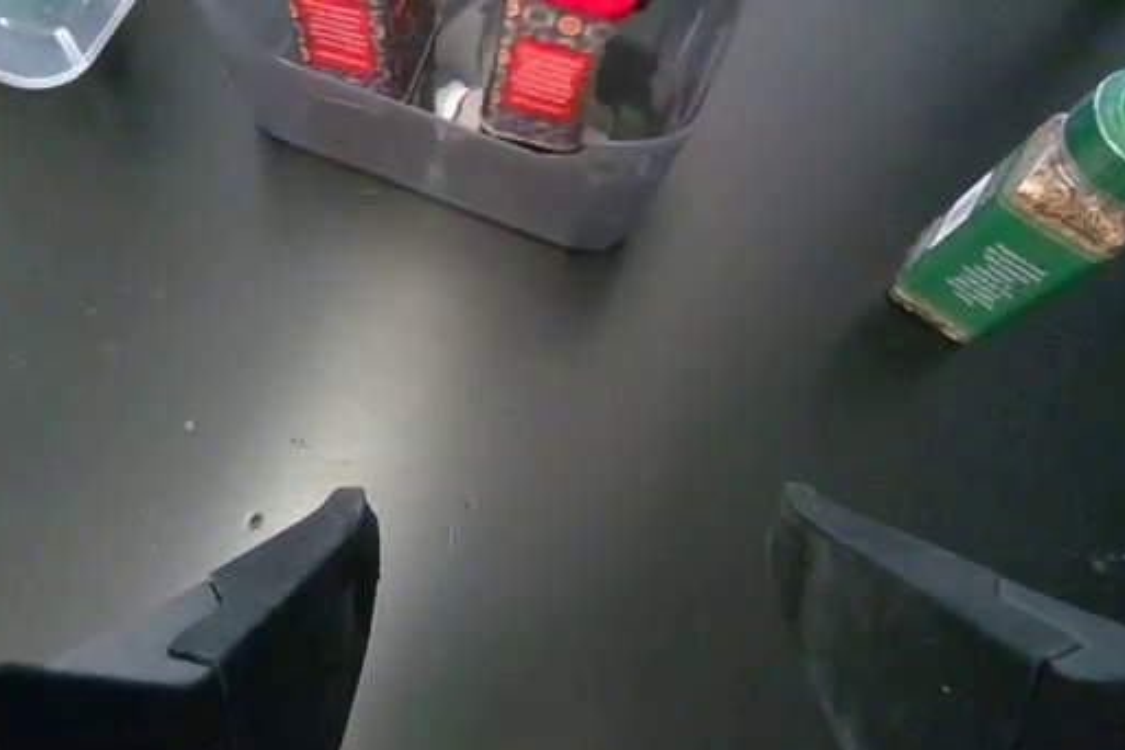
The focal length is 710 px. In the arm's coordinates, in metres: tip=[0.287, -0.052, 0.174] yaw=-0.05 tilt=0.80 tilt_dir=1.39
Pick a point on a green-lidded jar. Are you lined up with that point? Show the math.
Green-lidded jar: pixel (1101, 172)
Going straight down, the gripper lands at: (479, 644)
Error right in the image ≈ 0.192 m
Error up in the image ≈ 0.135 m
Image right, in the arm's axes = (cos(yaw), sin(yaw)) = (cos(-0.05), sin(-0.05)) = (0.999, -0.050)
Image up, in the arm's axes = (-sin(yaw), cos(yaw)) = (0.050, 0.999)
Move = error right × image right + error up × image up = 0.192 × (0.999, -0.050) + 0.135 × (0.050, 0.999) = (0.199, 0.125) m
New position = tip + move = (0.287, -0.052) + (0.199, 0.125) = (0.486, 0.073) m
Length of the move = √(0.199² + 0.125²) = 0.235 m
Lined up (within 0.02 m)? 0.235 ≥ 0.02, so no
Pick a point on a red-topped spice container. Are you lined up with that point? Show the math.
Red-topped spice container: pixel (540, 42)
Going straight down, the gripper lands at: (479, 644)
Error right in the image ≈ 0.010 m
Error up in the image ≈ 0.193 m
Image right, in the arm's axes = (cos(yaw), sin(yaw)) = (cos(-0.05), sin(-0.05)) = (0.999, -0.050)
Image up, in the arm's axes = (-sin(yaw), cos(yaw)) = (0.050, 0.999)
Move = error right × image right + error up × image up = 0.010 × (0.999, -0.050) + 0.193 × (0.050, 0.999) = (0.020, 0.192) m
New position = tip + move = (0.287, -0.052) + (0.020, 0.192) = (0.307, 0.140) m
Length of the move = √(0.020² + 0.192²) = 0.193 m
Lined up (within 0.02 m)? 0.193 ≥ 0.02, so no
